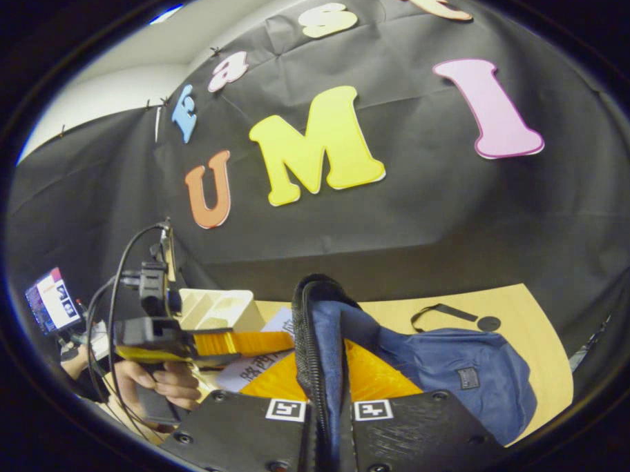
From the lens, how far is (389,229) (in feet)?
1.597

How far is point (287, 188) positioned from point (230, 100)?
481mm

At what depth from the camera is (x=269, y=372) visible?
9.2cm

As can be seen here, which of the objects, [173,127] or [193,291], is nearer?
[193,291]

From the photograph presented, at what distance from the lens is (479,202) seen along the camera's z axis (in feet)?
1.181

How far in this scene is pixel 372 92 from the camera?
1.338 feet

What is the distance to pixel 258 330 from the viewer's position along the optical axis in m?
0.397

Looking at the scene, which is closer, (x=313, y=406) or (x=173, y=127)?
(x=313, y=406)

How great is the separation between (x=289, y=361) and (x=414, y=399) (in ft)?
0.242

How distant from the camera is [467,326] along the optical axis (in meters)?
0.352

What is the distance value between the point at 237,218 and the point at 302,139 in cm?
36.9

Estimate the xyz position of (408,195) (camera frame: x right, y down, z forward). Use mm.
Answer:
(202, -102, 443)

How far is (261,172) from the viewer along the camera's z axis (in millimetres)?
633

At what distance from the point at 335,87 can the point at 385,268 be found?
1.810 ft

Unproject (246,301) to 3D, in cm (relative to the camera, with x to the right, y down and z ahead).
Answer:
(-13.8, 14.4, 40.3)

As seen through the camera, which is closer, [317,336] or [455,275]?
[317,336]

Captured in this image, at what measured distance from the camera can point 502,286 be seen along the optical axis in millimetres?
406
